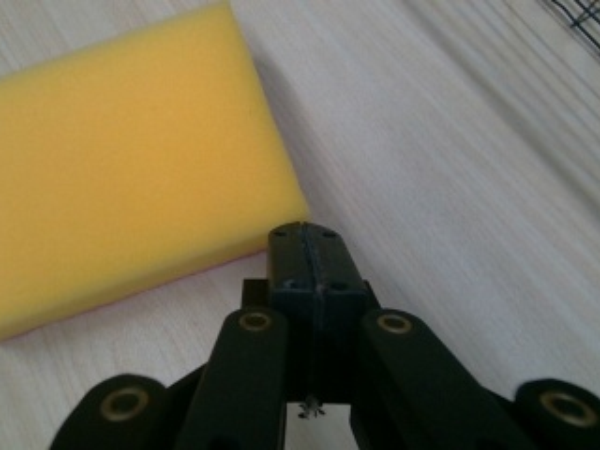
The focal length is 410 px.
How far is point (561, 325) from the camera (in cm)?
11.9
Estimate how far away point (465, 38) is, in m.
0.138
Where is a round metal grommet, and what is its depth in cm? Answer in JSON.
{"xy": [124, 404], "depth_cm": 5.7}
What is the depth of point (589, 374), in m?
0.116
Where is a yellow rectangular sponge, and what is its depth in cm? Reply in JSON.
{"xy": [90, 177], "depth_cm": 10.9}
